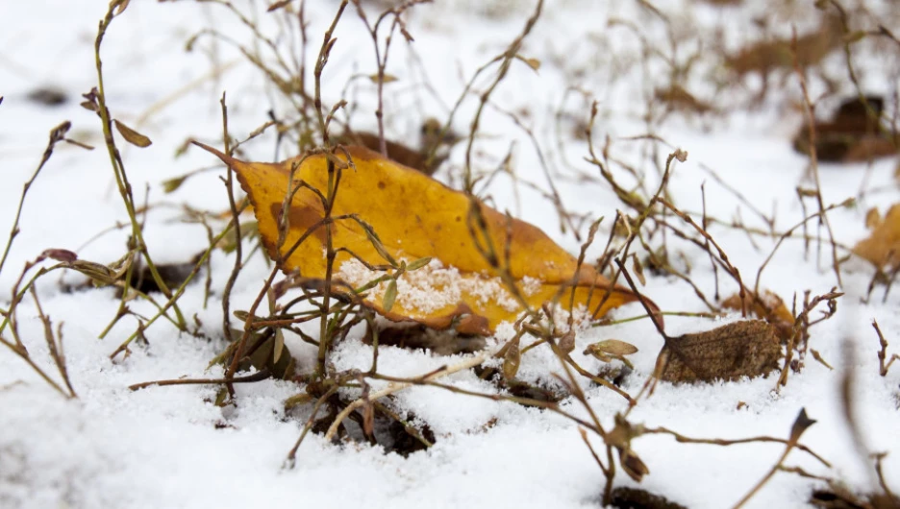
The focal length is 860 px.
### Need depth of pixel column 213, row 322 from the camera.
roughly 6.2 inches

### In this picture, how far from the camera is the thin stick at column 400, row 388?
roughly 5.0 inches

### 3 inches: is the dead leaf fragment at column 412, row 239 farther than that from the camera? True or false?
true

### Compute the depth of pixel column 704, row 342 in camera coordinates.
roughly 5.6 inches

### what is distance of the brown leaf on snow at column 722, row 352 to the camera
roughly 5.6 inches

